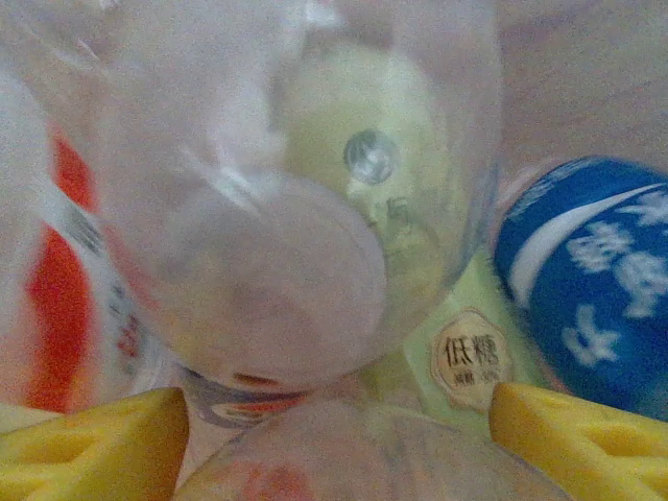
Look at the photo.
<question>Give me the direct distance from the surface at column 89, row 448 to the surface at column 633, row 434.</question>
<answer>9.1 centimetres</answer>
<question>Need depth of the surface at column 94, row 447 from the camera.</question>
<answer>6.5 centimetres</answer>
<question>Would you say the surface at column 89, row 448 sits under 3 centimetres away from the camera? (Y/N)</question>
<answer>N</answer>
